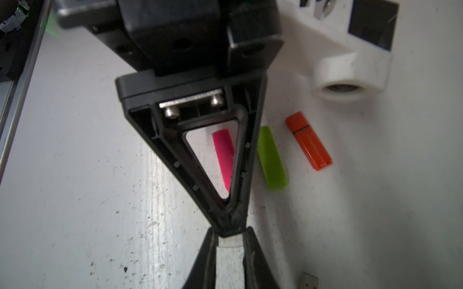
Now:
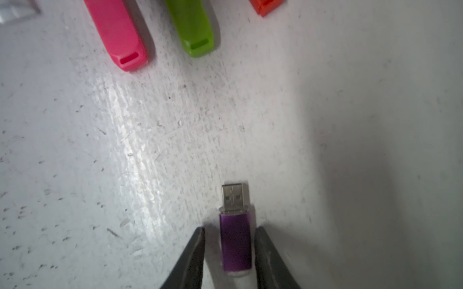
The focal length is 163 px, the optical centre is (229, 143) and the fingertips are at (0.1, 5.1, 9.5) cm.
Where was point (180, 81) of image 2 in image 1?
[261, 203]
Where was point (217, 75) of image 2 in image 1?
[286, 203]
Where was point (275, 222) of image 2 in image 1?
out of view
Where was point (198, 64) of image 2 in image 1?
[274, 194]
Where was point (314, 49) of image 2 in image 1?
[352, 196]
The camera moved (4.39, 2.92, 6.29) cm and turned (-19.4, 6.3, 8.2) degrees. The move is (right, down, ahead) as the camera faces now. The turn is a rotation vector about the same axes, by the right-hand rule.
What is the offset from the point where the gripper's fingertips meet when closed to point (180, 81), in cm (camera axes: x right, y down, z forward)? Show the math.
In image 1: (261, 203)
Lens distortion: small
With the camera's turn undone = (261, 203) rotated by (19.4, -6.3, -8.2) degrees = (245, 141)
Disparity in x = 245 - 180 = 65 px
Pixels from centre = 245 - 229 = 16 px
Depth = (focal length * move right - pixels from centre * move ahead) / disparity = (163 * 4.39 - 16 * 6.29) / 65 = (715.57 - 100.64) / 65 = 614.93 / 65 = 9.5 cm
Right of the camera: about -2.8 cm
Down from the camera: about -3.4 cm
From the fingertips = (right, down, depth) - fingertips = (-2.8, -3.4, 9.5) - (0.1, 5.1, 9.5) = (-2.9, -8.5, 0.0) cm
Between the fingers? no
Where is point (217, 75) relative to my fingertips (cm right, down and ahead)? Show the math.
In image 1: (286, 203)
Lens distortion: small, but non-square pixels can throw off triangulation
Depth: about 9.5 cm
Right of the camera: about -0.7 cm
Down from the camera: about -3.7 cm
From the fingertips = (right, down, depth) - fingertips = (-0.7, -3.7, 9.5) - (0.1, 5.1, 9.5) = (-0.8, -8.8, 0.0) cm
Between the fingers? no
